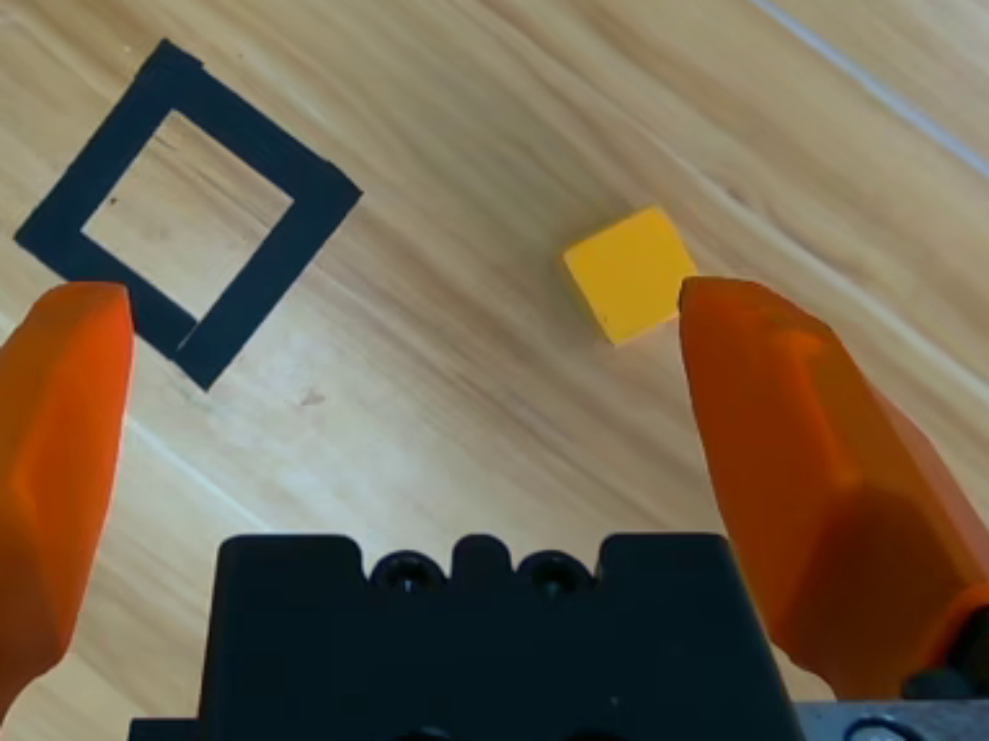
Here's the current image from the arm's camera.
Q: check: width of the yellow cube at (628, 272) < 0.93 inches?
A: No
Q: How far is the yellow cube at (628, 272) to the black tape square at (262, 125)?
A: 6.1 inches
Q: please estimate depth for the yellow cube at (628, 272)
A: 14.1 inches
